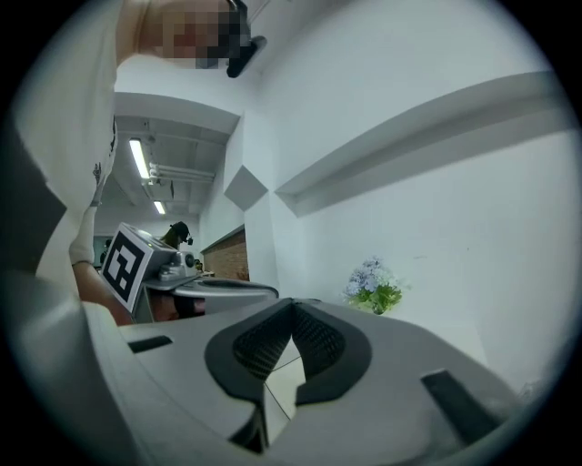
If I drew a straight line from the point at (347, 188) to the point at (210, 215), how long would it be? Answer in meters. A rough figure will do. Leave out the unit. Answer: 2.80
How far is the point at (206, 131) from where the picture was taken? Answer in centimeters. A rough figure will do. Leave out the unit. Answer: 164
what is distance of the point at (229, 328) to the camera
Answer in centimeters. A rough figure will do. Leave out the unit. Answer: 6
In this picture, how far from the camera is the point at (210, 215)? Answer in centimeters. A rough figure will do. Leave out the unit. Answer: 258
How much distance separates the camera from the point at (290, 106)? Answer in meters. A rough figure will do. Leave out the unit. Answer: 0.62
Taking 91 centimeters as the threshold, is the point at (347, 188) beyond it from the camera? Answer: no
